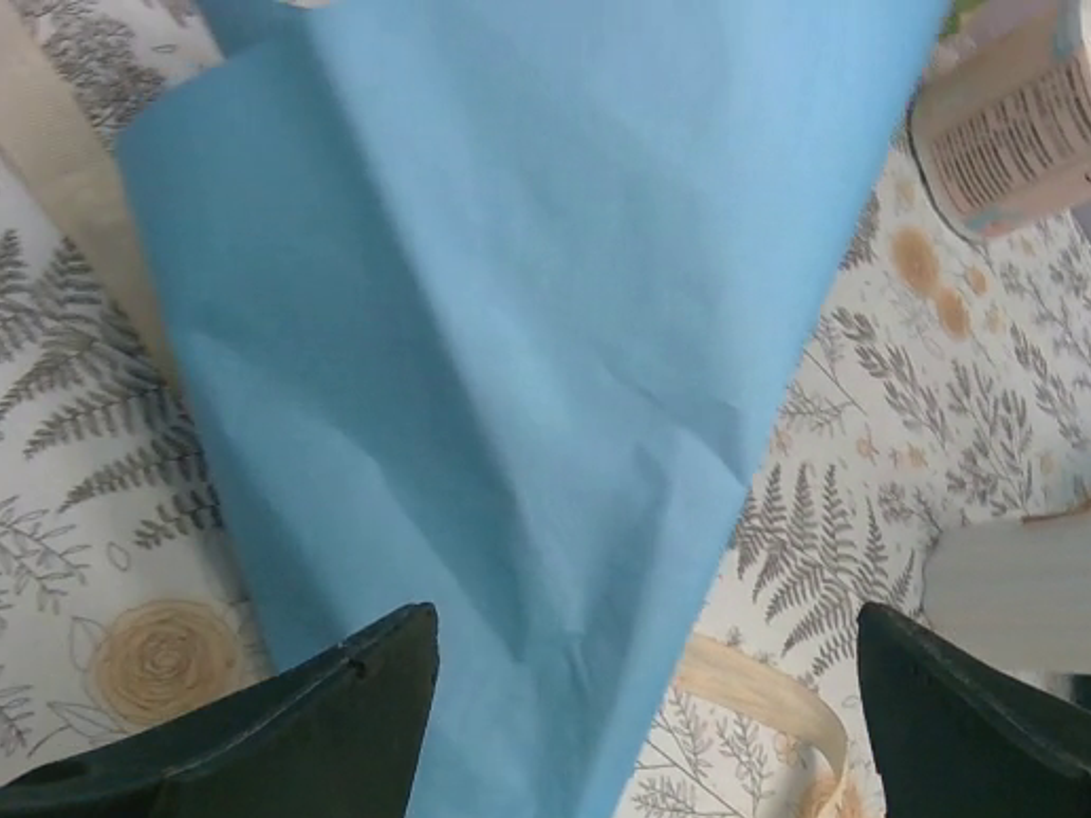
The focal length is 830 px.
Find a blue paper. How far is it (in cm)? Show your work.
Pixel: (493, 258)
Edge pixels: (155, 270), (738, 508)
Apparent size = √((738 - 155)² + (508 - 270)²) = 630 px
Real size ≈ 16.8 cm
Depth = focal length · real size / apparent size = 830 · 16.8 / 630 = 22.1 cm
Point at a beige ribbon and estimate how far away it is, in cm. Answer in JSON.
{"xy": [28, 110], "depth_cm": 24.9}
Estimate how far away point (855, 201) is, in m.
0.23
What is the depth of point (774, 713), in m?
0.38
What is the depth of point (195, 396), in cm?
22.5
